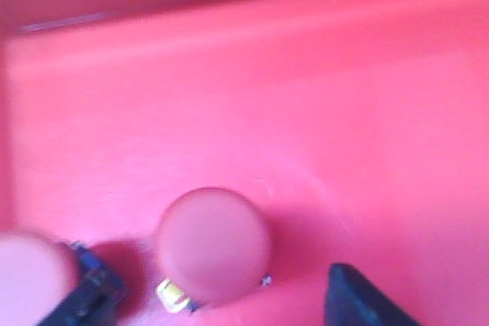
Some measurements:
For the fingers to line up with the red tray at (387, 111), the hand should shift 8 cm right.
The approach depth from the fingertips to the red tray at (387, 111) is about 16 cm.
